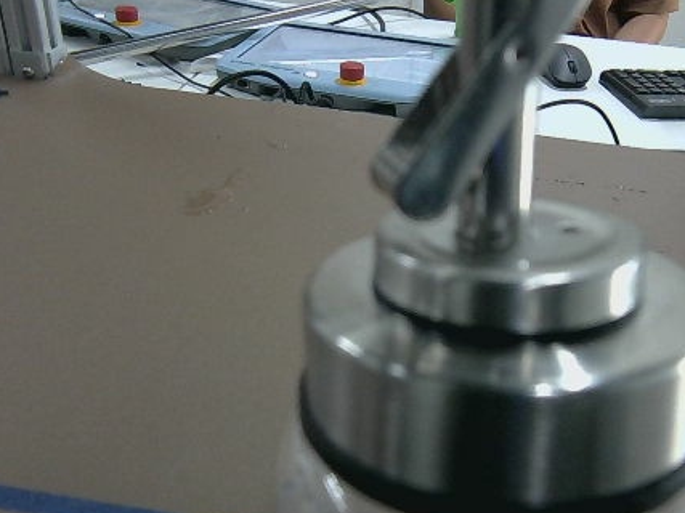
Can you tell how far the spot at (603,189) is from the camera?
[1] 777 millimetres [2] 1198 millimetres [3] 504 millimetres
[3]
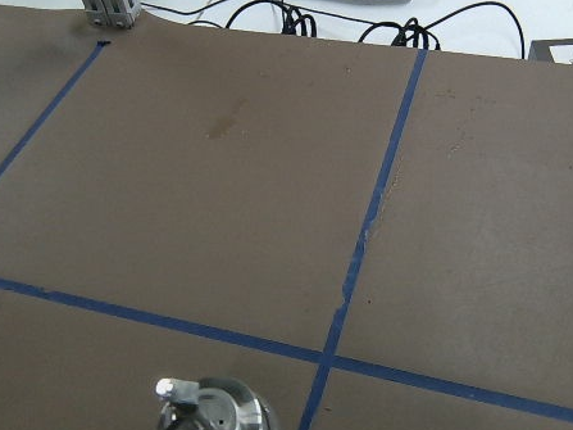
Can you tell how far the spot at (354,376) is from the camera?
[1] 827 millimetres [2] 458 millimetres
[2]
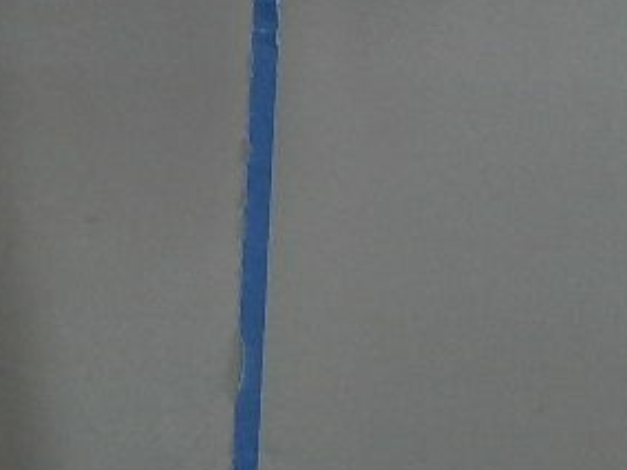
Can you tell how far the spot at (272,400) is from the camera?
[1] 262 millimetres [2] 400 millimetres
[2]
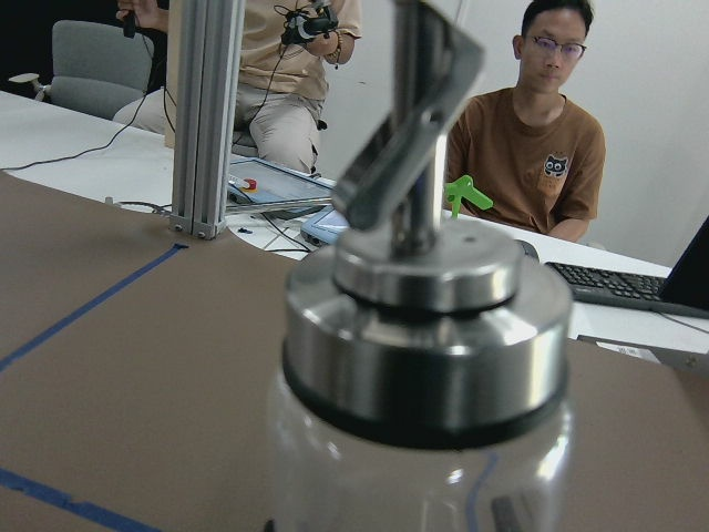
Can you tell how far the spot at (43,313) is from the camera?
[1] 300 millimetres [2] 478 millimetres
[2]
